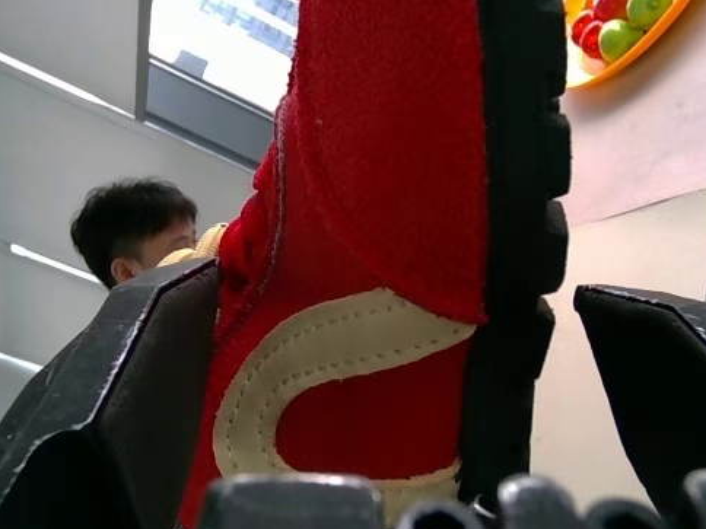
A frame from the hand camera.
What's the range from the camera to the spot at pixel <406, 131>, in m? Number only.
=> 0.085
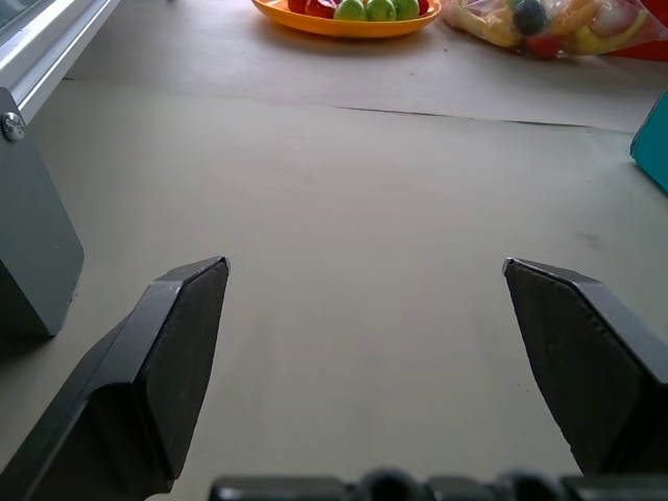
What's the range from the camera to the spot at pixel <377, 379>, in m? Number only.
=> 0.134
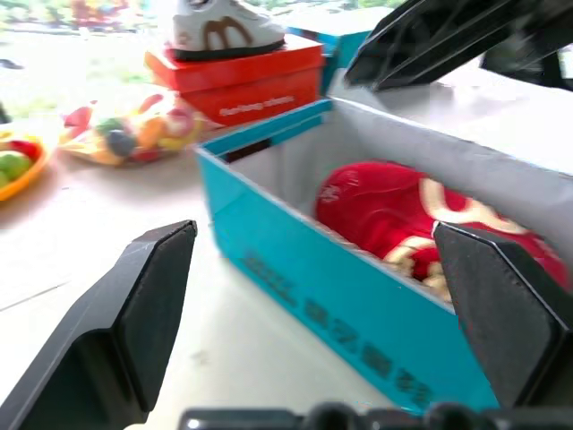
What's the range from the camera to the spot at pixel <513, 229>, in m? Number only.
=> 0.196
